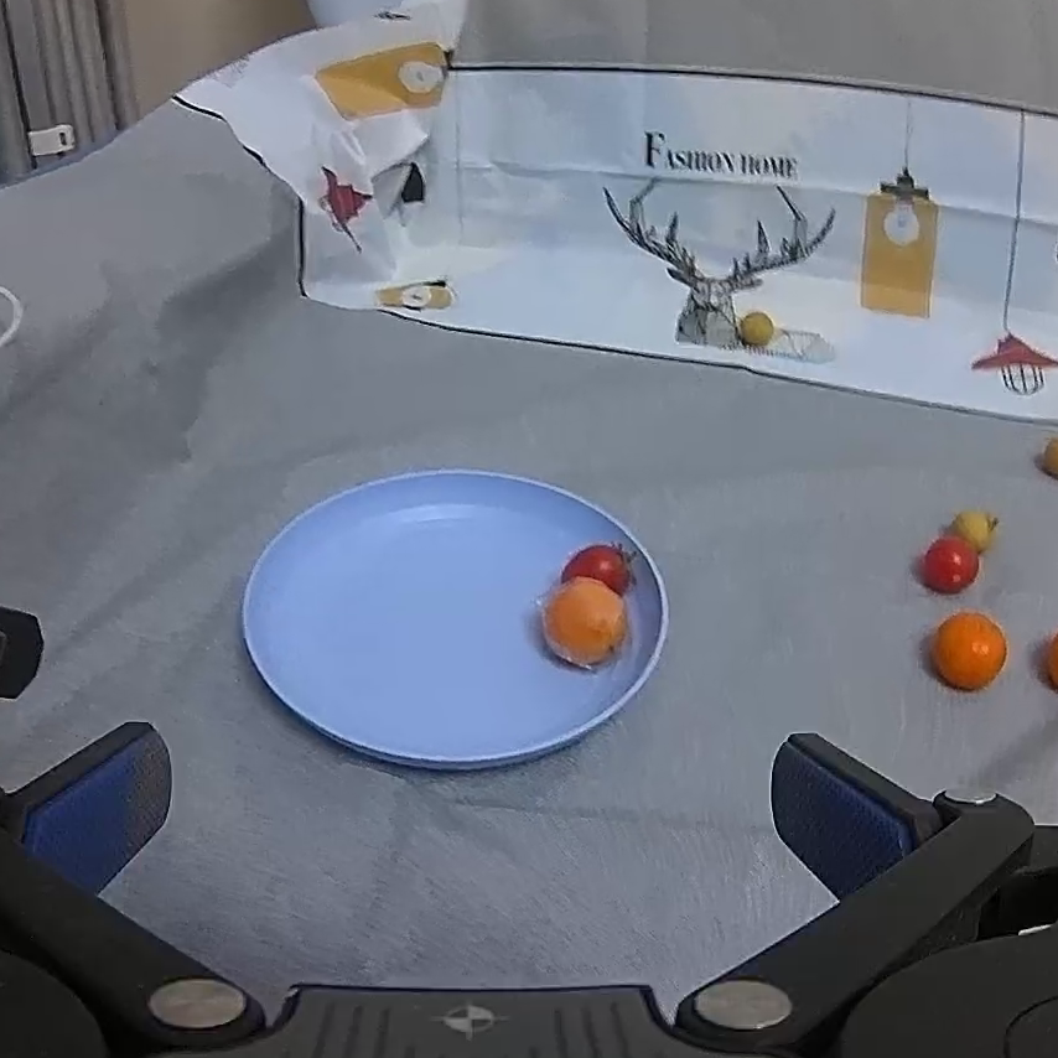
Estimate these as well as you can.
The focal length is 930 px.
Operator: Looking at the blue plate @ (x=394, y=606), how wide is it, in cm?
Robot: 19.3 centimeters
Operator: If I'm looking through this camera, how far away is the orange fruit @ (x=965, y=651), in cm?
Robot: 39.0 centimeters
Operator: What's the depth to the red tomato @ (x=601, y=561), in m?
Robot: 0.440 meters
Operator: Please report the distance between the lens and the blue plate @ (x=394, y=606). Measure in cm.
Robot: 44.9 centimeters
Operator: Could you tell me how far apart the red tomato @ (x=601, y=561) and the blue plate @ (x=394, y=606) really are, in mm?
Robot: 102 millimeters
